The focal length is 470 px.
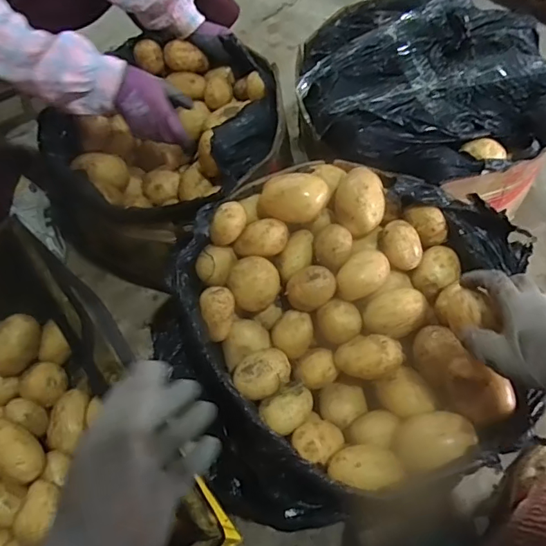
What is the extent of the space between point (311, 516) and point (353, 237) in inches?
14.24

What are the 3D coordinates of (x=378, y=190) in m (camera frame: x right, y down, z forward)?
(0.147, -0.116, 0.658)

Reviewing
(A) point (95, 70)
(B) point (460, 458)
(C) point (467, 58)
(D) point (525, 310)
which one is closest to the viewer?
(D) point (525, 310)

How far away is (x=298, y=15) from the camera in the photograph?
141.8 cm

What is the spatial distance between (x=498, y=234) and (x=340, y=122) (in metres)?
0.292

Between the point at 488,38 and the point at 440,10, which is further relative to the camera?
the point at 440,10

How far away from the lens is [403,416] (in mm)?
587

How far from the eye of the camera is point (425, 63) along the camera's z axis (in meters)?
0.793

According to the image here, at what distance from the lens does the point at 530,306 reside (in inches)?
18.24

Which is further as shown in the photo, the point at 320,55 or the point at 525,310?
the point at 320,55

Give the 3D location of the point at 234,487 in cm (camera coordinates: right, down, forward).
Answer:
(-5.4, 29.6, 65.1)

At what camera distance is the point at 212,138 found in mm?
788

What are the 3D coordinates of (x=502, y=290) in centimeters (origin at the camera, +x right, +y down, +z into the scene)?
(23.7, 1.8, 48.7)

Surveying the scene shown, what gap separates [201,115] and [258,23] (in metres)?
0.656

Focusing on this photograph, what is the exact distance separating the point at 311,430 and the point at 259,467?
7.7 cm

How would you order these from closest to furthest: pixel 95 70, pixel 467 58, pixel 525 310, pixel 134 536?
pixel 134 536, pixel 525 310, pixel 95 70, pixel 467 58

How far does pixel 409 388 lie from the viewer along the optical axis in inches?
23.27

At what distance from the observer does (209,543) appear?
1.735 feet

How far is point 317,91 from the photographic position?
0.827 metres

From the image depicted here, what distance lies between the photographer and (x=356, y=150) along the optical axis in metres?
0.721

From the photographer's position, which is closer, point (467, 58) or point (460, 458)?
point (460, 458)

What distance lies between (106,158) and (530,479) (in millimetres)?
865

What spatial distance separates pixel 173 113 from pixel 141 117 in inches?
1.99
